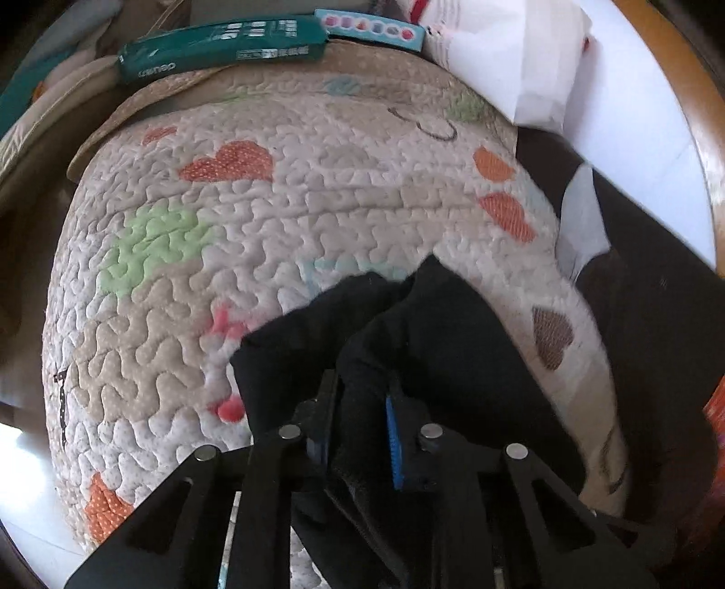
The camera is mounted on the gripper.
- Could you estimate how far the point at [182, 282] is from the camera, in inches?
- approx. 6.4 inches
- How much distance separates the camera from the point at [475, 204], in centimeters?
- approx. 29.4 centimeters
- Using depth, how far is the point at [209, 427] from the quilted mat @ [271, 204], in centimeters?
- approx. 17.6 centimeters
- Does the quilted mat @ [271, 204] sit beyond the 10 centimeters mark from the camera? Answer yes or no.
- yes
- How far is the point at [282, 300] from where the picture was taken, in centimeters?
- approx. 18.6 centimeters
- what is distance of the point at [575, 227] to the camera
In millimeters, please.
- approx. 316 millimeters
